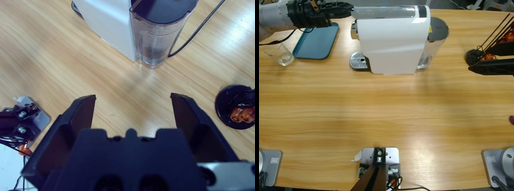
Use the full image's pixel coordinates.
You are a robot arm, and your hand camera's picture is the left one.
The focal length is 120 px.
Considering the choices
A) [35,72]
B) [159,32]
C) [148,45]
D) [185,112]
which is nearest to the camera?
[185,112]

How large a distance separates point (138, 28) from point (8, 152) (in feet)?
1.629

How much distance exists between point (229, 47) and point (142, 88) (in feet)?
0.843

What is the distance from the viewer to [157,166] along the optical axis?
4.6 cm

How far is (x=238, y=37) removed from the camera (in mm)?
313

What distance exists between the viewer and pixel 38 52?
1.200ft

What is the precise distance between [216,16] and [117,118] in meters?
0.399

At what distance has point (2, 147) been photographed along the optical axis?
349mm

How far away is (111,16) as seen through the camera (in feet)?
0.663

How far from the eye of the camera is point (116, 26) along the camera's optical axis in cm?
22.1

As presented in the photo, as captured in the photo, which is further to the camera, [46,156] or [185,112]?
[185,112]

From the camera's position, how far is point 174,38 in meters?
0.212

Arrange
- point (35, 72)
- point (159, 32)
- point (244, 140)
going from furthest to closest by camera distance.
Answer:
1. point (35, 72)
2. point (244, 140)
3. point (159, 32)

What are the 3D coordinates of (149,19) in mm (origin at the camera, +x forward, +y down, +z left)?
(162, -113, -25)

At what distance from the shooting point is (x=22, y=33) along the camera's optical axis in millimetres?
381

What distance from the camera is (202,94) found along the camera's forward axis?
1.007 feet

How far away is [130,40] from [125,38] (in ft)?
0.045

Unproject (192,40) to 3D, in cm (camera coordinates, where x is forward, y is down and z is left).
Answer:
(32.4, -16.7, -17.1)

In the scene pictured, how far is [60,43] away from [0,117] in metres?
0.252

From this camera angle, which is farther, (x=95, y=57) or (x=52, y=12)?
(x=52, y=12)

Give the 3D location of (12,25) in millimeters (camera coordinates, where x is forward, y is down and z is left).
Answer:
(390, -263, 415)

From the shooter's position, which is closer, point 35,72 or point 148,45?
point 148,45

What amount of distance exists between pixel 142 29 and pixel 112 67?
168mm
